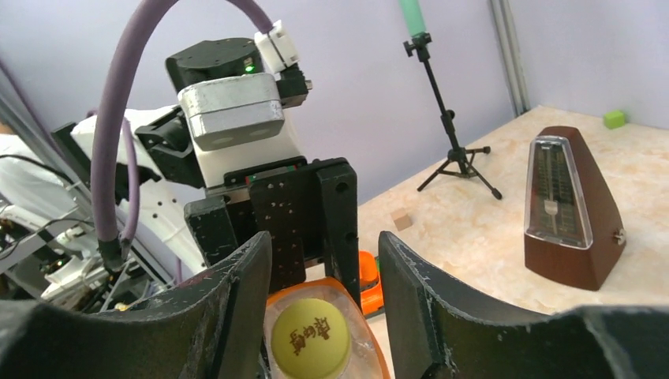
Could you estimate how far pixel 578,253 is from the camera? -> About 41.1 centimetres
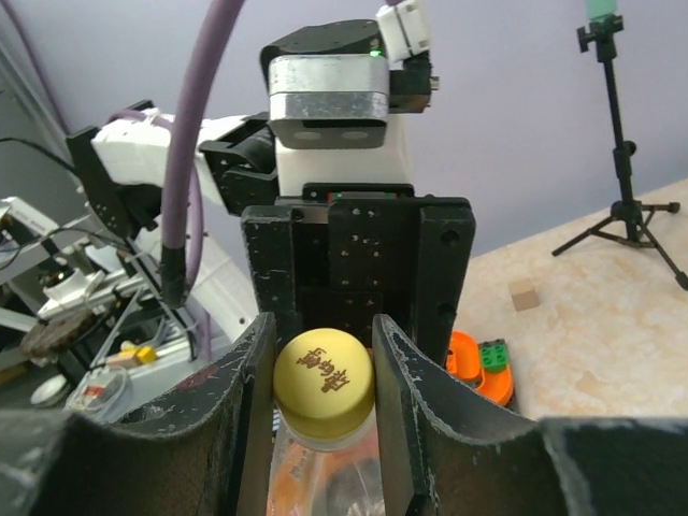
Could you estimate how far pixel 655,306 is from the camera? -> About 56.1 centimetres
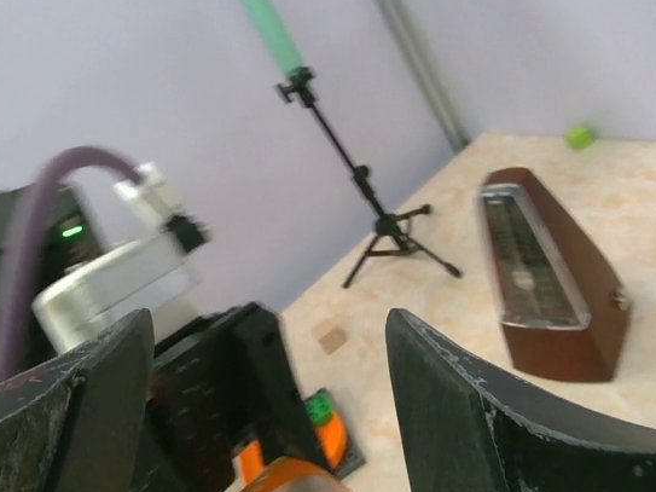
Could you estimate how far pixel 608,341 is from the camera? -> About 48.0 centimetres
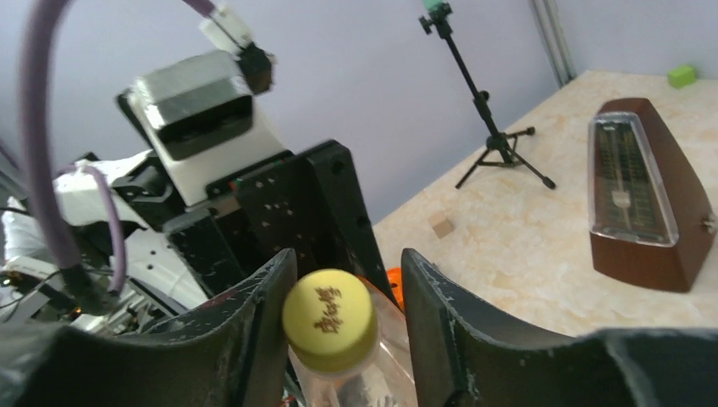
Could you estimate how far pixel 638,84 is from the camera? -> About 65.3 centimetres
